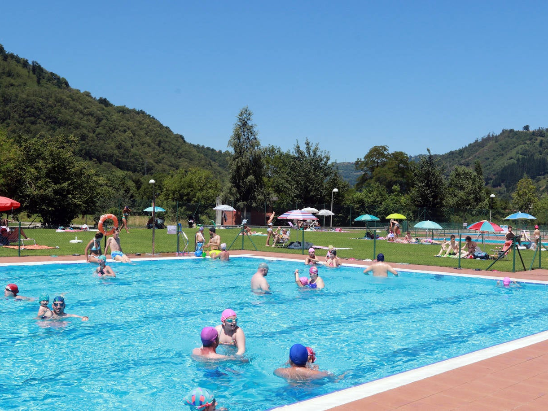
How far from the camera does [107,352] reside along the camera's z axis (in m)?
7.50

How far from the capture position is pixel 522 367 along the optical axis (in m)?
5.79

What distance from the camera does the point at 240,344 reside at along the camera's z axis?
705 cm

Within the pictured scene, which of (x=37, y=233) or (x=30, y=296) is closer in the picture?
(x=30, y=296)

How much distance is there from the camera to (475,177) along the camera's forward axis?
187ft

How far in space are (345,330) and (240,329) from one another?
2.71m

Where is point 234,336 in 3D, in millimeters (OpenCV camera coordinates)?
(-579, 1923, 7102)

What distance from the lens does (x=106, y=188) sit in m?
41.8

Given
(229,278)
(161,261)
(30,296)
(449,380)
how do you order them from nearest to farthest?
(449,380), (30,296), (229,278), (161,261)

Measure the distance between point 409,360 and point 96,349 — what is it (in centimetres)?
484

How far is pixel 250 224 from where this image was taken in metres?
50.4

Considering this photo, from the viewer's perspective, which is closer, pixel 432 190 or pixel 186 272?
pixel 186 272

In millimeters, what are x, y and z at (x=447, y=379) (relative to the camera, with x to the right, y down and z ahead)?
(1867, 1881, 5282)

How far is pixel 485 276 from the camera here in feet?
49.8

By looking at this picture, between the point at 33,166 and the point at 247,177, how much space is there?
21265 millimetres

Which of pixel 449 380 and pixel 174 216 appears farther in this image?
pixel 174 216

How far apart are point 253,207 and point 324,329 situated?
41166mm

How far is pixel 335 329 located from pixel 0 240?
17.3 meters

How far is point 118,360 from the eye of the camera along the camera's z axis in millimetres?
7152

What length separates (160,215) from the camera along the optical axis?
42.5 metres

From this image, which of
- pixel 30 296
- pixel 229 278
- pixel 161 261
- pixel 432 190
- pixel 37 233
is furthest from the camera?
pixel 432 190

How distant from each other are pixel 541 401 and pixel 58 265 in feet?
48.1

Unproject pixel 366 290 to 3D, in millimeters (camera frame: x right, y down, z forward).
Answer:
(2586, 2370, 13594)
